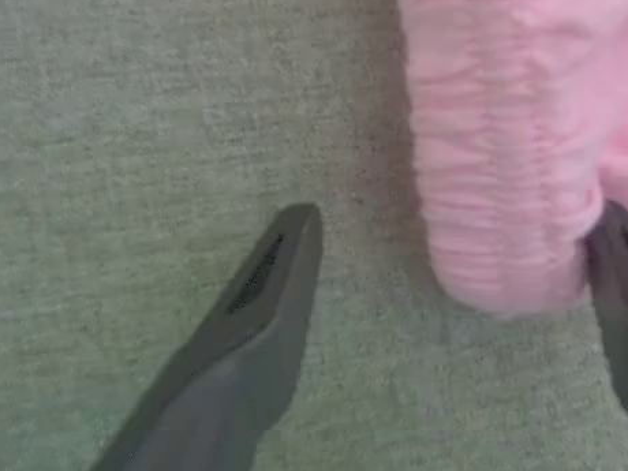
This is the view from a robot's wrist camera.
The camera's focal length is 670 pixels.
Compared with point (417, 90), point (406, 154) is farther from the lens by 0.022 metres.
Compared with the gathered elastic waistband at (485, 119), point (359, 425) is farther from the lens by 0.025 metres.
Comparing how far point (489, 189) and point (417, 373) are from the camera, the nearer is point (489, 189).
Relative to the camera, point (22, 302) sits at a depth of 0.112 metres.
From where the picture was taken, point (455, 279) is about 0.102 metres away.
